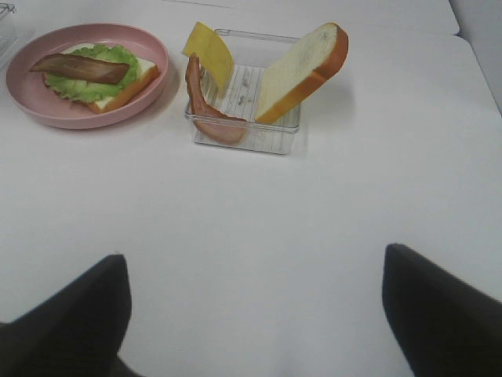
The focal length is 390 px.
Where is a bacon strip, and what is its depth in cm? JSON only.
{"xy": [63, 64], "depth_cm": 51.6}
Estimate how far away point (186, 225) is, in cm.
40.5
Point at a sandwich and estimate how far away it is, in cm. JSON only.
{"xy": [98, 76], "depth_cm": 50.3}
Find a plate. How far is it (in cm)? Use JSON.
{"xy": [28, 92], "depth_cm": 51.0}
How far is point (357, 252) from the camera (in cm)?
39.4
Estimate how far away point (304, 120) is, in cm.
51.6
